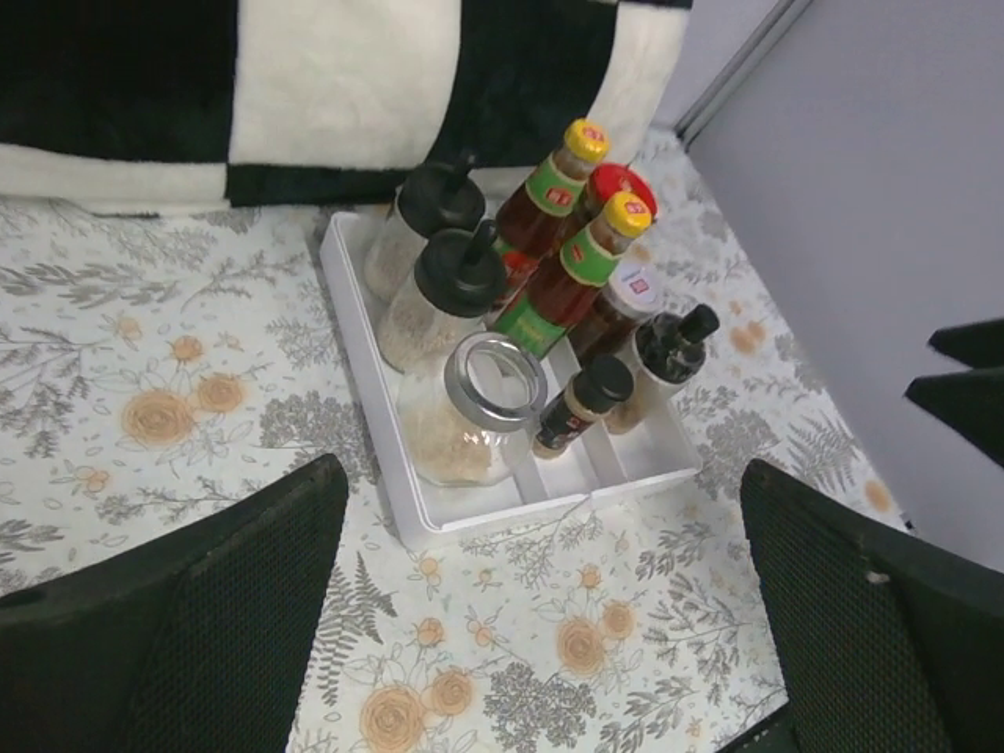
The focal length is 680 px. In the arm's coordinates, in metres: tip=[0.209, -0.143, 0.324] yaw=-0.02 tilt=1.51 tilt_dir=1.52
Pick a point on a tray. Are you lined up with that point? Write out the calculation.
Tray: at (609, 469)
Spot straight below the gripper: (273, 708)
Offset right in the picture: about 0.221 m
Offset up in the picture: about 0.202 m
Picture right, in the arm's axes = (cos(yaw), sin(yaw)) = (cos(-0.02), sin(-0.02)) = (1.000, -0.020)
Picture up, in the arm's axes = (-sin(yaw), cos(yaw)) = (0.020, 1.000)
Move = offset right * picture right + offset up * picture up = 0.221 * (1.000, -0.020) + 0.202 * (0.020, 1.000) = (0.225, 0.198) m
Goal = tip + move = (0.209, -0.143) + (0.225, 0.198) = (0.434, 0.055) m
Length of the move = sqrt(0.225^2 + 0.198^2) = 0.300 m
Lined up (within 0.02 m)? 0.300 >= 0.02, so no
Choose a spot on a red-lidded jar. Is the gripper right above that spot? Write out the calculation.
Red-lidded jar: at (628, 301)
Spot straight below the gripper: (273, 708)
Offset right in the picture: about 0.193 m
Offset up in the picture: about 0.316 m
Picture right, in the arm's axes = (cos(yaw), sin(yaw)) = (cos(-0.02), sin(-0.02)) = (1.000, -0.020)
Picture up, in the arm's axes = (-sin(yaw), cos(yaw)) = (0.020, 1.000)
Move = offset right * picture right + offset up * picture up = 0.193 * (1.000, -0.020) + 0.316 * (0.020, 1.000) = (0.199, 0.312) m
Goal = tip + move = (0.209, -0.143) + (0.199, 0.312) = (0.408, 0.169) m
Length of the move = sqrt(0.199^2 + 0.312^2) = 0.370 m
Lined up (within 0.02 m)? 0.370 >= 0.02, so no
